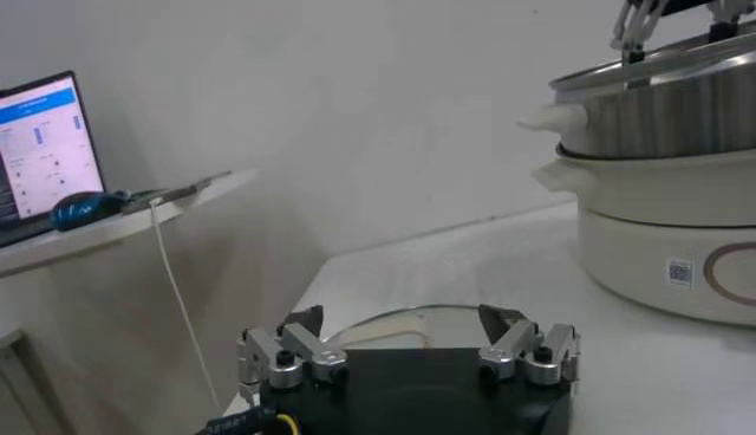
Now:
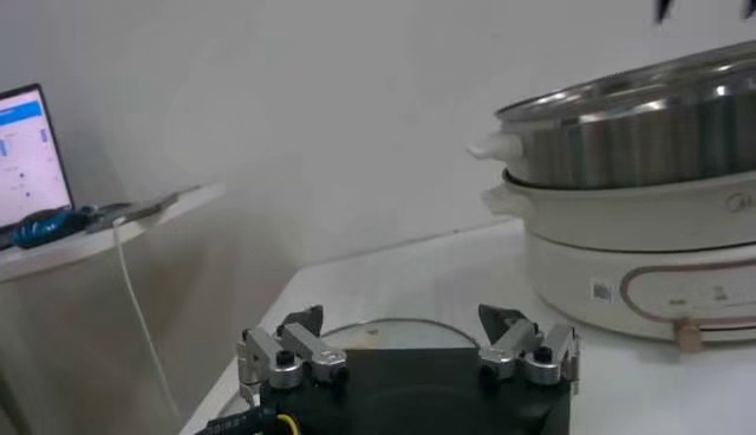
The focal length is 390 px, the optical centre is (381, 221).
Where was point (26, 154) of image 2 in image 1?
[60, 141]
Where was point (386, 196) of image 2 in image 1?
[420, 181]
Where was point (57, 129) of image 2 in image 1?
[89, 116]
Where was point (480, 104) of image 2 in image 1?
[520, 82]
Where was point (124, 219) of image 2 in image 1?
[160, 199]
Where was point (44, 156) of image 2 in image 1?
[77, 143]
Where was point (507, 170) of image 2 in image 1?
[561, 144]
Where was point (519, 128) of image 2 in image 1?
[579, 96]
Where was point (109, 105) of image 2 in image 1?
[139, 91]
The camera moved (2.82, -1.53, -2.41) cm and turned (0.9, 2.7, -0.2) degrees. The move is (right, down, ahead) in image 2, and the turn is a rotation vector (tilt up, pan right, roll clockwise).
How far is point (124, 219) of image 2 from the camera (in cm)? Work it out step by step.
Same point in image 1: (160, 199)
Lens distortion: small
With the camera's turn undone = (160, 199) rotated by (-0.9, -2.7, 0.2) degrees = (135, 204)
Parallax in y = 204 - 219 = -15 px
Pixels from centre = 204 - 221 = -17 px
Depth = (focal length * move down - pixels from centre * move ahead) / parallax = (390 * (-1.53) - (-17) * (-2.41)) / (-15) = (-596.7 - 40.97) / (-15) = -637.67 / (-15) = 42.5 cm
